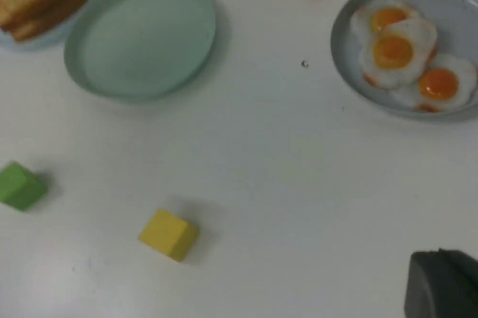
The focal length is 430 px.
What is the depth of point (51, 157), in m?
0.48
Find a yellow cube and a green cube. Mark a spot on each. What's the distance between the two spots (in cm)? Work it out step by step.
Yellow cube: pixel (170, 234), depth ≈ 39.2 cm
Green cube: pixel (17, 186), depth ≈ 43.4 cm
Gap across the image ≈ 16.7 cm
Depth gap = 43.4 − 39.2 = 4.2 cm
Total distance = √(gap across the image² + depth gap²) = √(16.7² + 4.2²) = 17.2 cm
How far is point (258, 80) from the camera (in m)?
0.49
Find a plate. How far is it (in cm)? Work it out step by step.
Location: (140, 41)
Edges: (65, 50), (210, 50)
Size in the image = 210 − 65 = 145 px
Real size ≈ 18.1 cm
Depth = focal length × real size ÷ size in the image = 430 × 18.1 ÷ 145 = 53.7 cm
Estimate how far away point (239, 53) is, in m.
0.51
